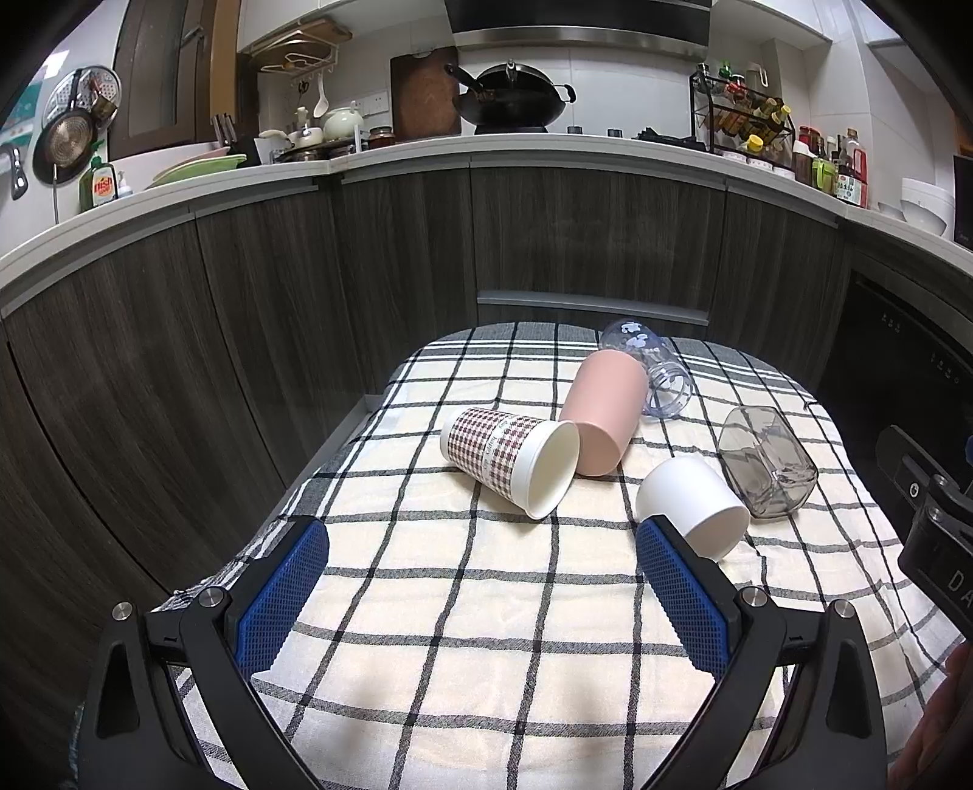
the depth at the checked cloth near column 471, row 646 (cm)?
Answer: 18.8 cm
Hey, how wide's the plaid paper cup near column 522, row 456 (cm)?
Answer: 5.8 cm
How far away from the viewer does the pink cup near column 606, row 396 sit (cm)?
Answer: 29.5 cm
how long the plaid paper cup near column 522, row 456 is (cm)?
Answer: 10.6 cm
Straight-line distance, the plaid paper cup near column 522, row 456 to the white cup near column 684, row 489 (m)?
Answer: 0.110 m
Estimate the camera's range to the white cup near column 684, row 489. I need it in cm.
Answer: 21.0 cm
